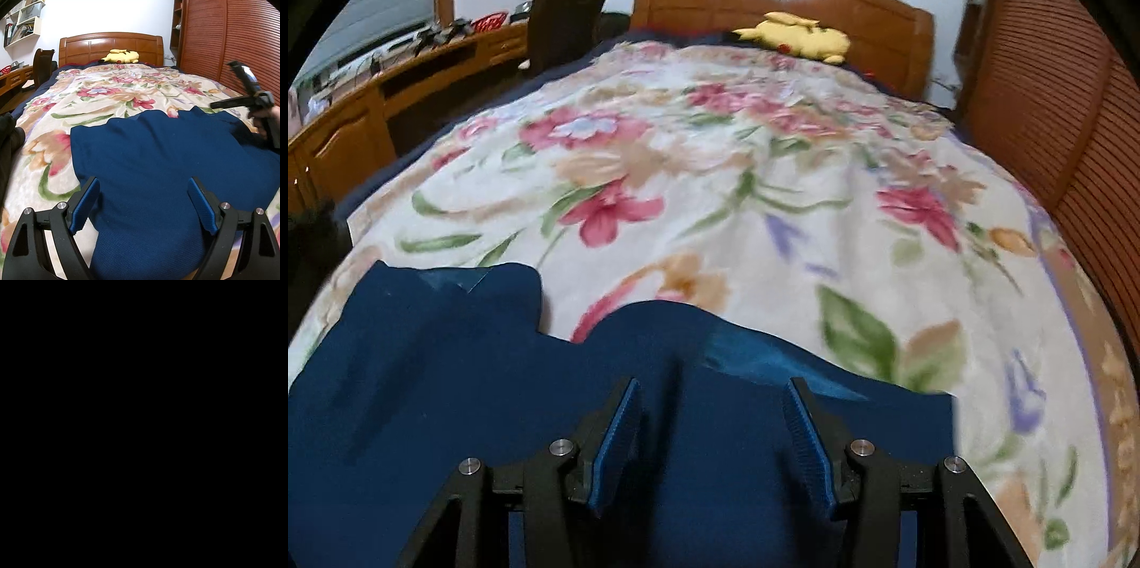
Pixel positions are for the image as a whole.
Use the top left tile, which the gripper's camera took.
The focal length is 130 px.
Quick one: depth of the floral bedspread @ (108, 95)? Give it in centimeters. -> 53.0 centimeters.
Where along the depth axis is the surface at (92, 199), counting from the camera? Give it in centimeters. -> 9.3 centimeters.
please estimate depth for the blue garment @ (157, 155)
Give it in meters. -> 0.214 meters.
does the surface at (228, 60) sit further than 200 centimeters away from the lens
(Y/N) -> N.
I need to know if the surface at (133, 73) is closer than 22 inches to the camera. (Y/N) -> N.
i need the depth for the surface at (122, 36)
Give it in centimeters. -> 136.2 centimeters.
